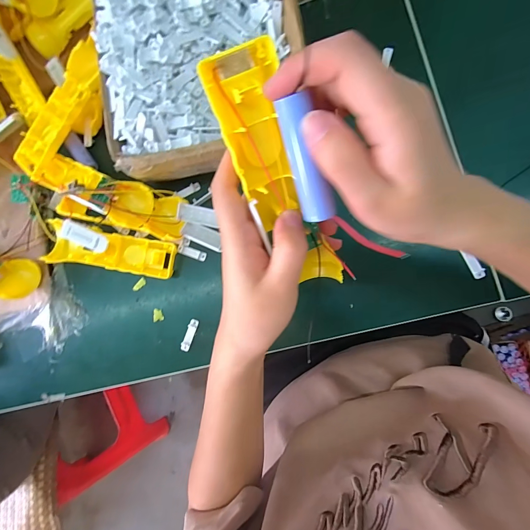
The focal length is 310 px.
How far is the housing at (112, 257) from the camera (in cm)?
36.9
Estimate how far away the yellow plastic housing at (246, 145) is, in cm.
17.8
